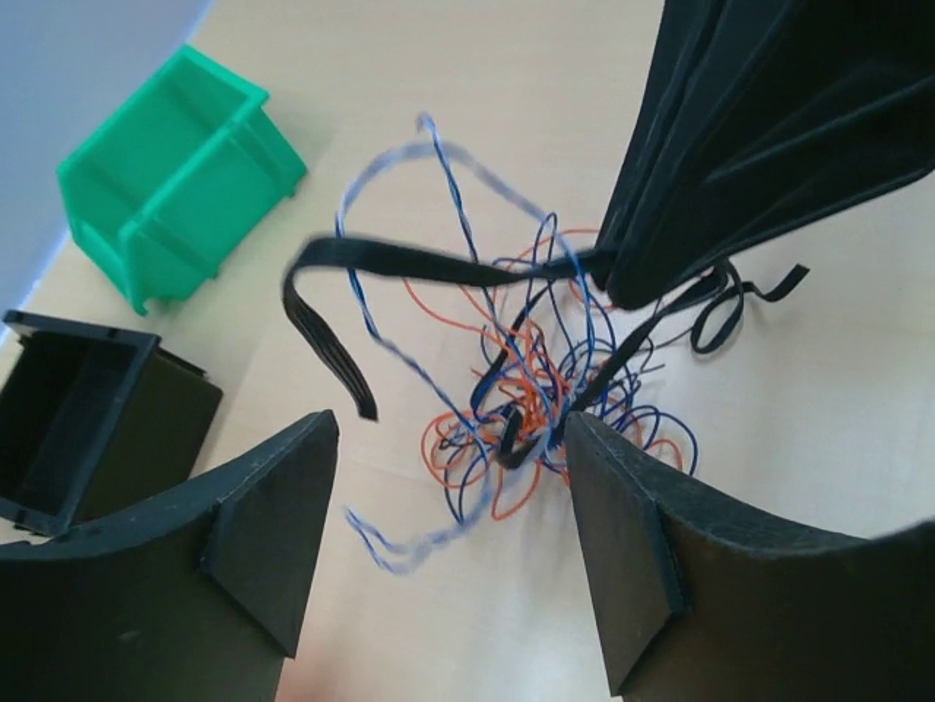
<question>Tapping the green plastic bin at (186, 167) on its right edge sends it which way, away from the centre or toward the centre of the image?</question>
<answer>away from the centre</answer>
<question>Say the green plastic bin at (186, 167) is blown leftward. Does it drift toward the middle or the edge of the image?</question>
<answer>the edge</answer>
